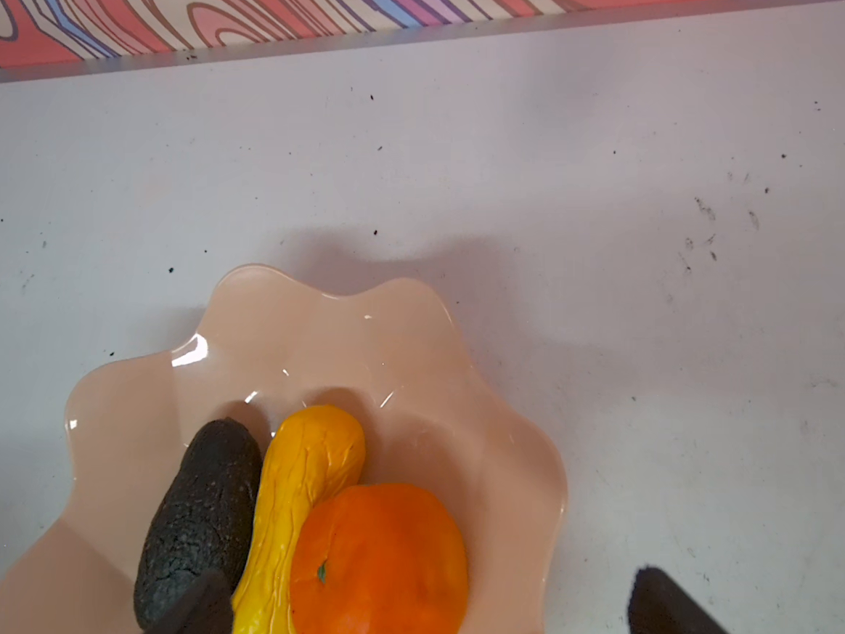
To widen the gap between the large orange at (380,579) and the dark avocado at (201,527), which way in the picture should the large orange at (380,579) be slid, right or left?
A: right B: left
A: right

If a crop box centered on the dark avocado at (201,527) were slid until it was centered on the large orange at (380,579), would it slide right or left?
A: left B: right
B: right

